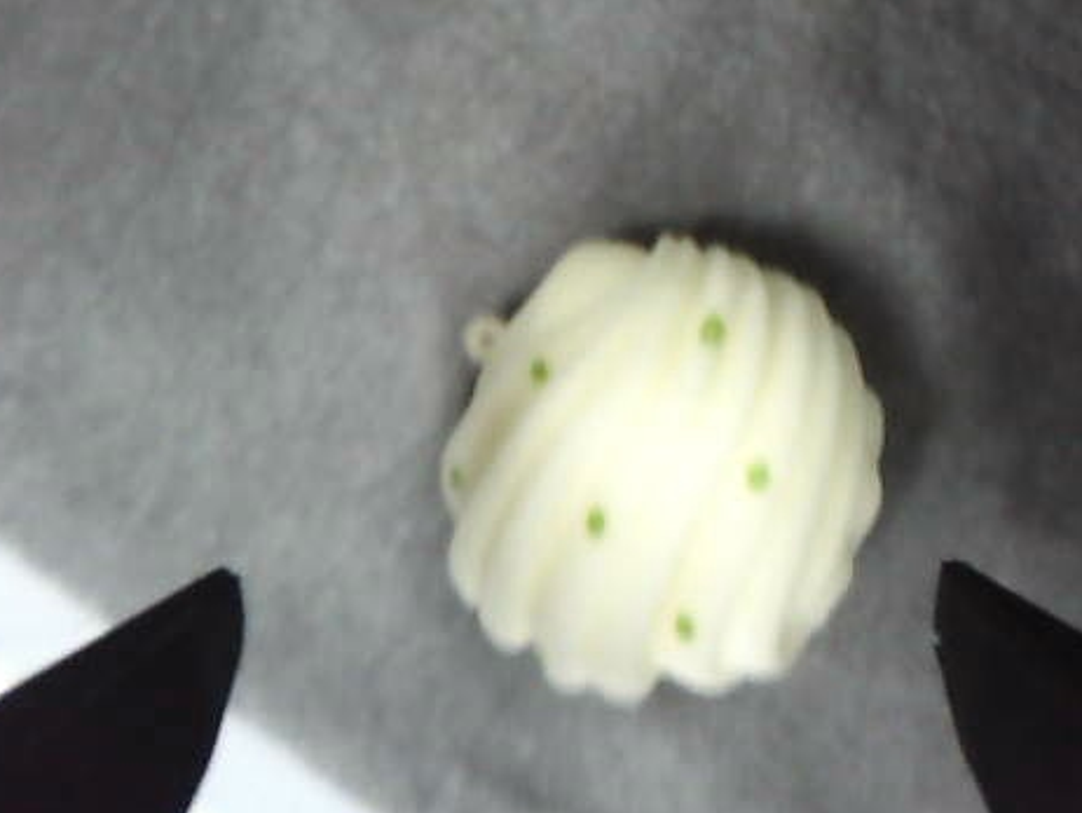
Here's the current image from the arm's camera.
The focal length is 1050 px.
**Question:** Measured side to side, is the ridged bun larger than 2.5 cm? Yes or no?
**Answer:** yes

**Question:** Would you say the ridged bun or the desk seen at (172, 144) is farther from the camera?
**Answer:** the desk

